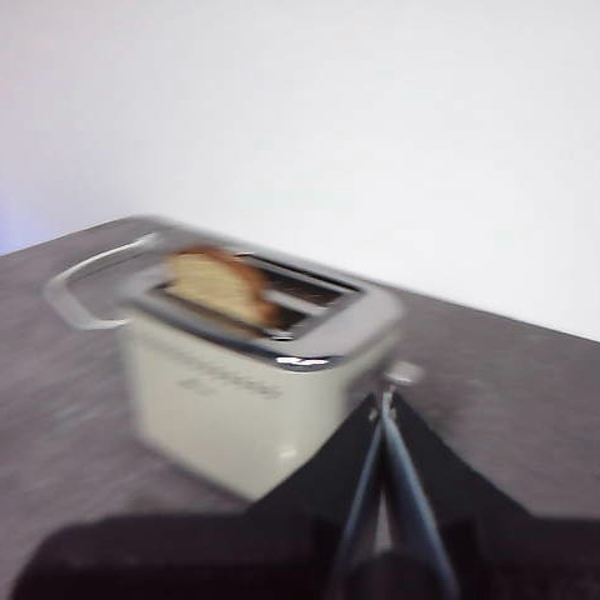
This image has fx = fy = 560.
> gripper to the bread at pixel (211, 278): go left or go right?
left
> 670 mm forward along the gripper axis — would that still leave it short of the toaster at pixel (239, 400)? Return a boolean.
false
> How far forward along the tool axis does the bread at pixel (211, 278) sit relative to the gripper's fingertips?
approx. 13.4 in
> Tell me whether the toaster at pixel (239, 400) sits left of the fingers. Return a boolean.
true
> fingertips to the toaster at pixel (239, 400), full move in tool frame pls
left by 4.7 in, down by 6.8 in, forward by 11.6 in
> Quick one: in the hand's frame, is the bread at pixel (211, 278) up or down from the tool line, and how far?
down by 3.2 in
